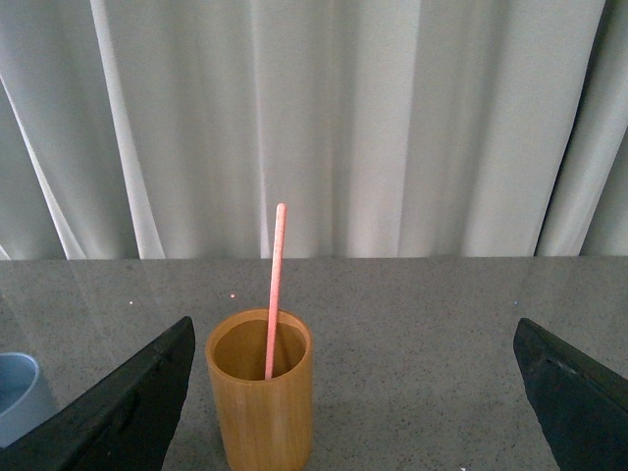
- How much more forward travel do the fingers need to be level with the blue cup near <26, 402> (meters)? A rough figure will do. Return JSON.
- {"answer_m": 0.11}
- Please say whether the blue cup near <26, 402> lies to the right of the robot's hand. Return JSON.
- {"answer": false}
